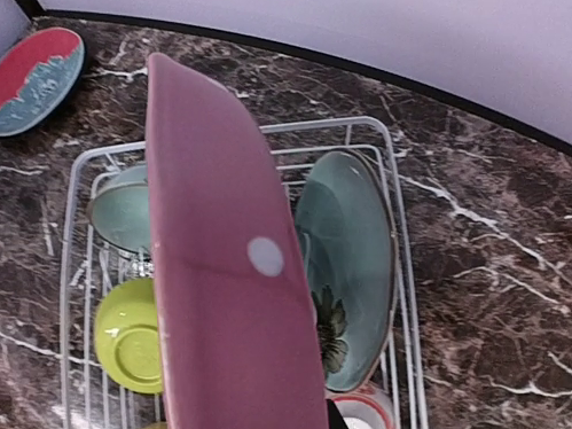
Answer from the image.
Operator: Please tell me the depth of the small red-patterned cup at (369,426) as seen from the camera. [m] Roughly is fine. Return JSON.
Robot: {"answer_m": 0.29}
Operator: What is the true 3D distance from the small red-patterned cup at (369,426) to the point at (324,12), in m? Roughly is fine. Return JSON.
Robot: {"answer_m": 0.48}
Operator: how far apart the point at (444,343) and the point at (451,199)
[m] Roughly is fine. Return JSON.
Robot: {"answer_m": 0.17}
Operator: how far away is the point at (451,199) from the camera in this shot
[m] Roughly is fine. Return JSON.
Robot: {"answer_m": 0.44}
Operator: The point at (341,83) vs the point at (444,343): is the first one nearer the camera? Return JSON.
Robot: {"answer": false}
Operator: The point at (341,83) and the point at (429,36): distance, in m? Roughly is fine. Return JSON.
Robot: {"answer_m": 0.13}
